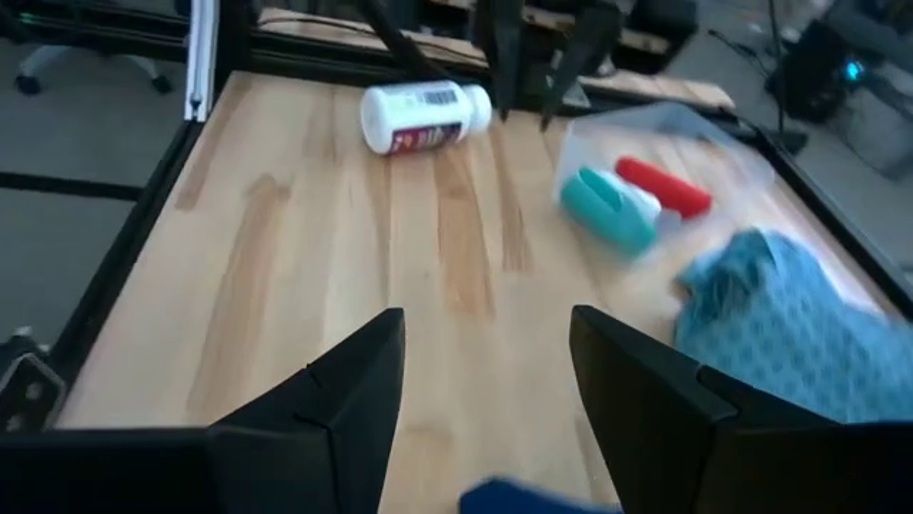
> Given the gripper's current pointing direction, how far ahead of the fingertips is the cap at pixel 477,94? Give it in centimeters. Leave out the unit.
43.8
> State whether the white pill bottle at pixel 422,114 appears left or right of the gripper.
left
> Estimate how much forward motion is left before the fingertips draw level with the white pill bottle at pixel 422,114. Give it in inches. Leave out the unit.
15.2
